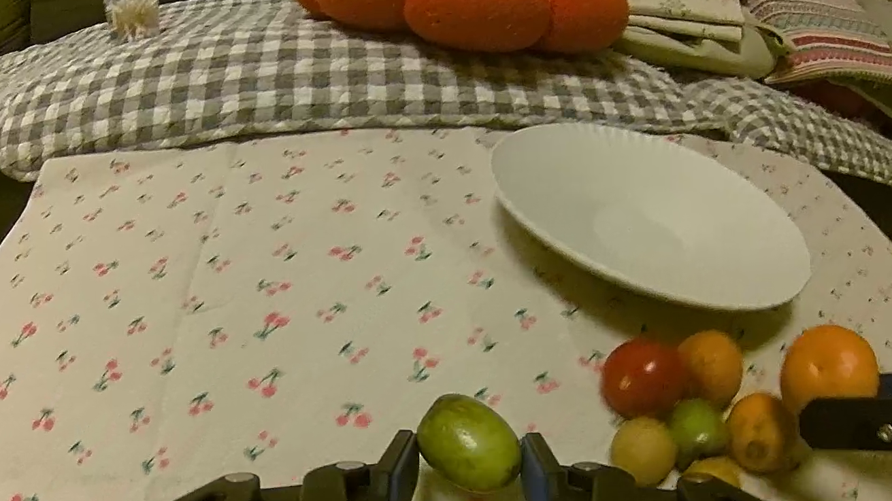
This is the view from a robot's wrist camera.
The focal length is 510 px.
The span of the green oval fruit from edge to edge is 3.4 centimetres.
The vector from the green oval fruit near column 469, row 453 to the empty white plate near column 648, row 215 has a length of 25.8 centimetres.
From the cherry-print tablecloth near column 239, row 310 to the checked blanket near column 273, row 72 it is 24.3 centimetres.
